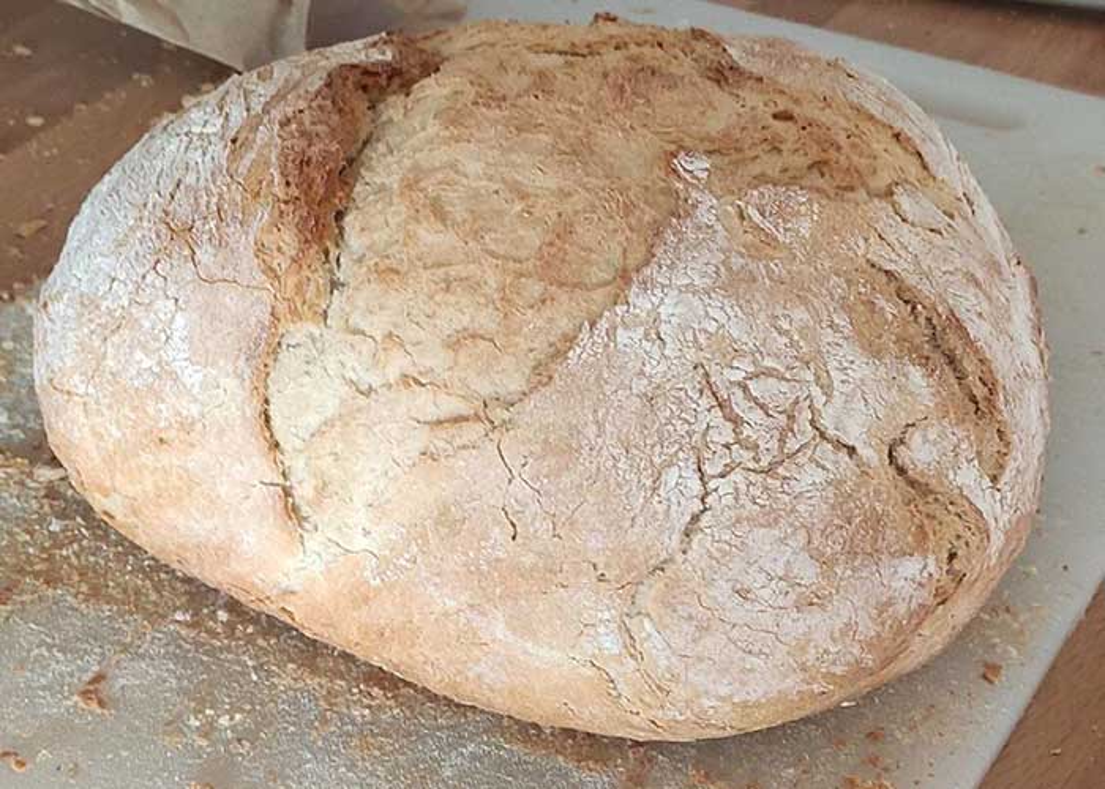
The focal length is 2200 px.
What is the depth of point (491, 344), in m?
0.56
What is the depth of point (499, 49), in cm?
62.3
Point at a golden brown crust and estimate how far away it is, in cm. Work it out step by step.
Location: (565, 366)
Endpoints: (44, 303), (1039, 430)
Span in the image = √((1039 - 44)² + (430 - 303)²) = 1003 px
Actual span ≈ 26.0 cm
Distance from the camera = focal length × actual span / span in the image = 2200 × 26.0 / 1003 = 57.0 cm
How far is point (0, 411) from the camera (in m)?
0.67
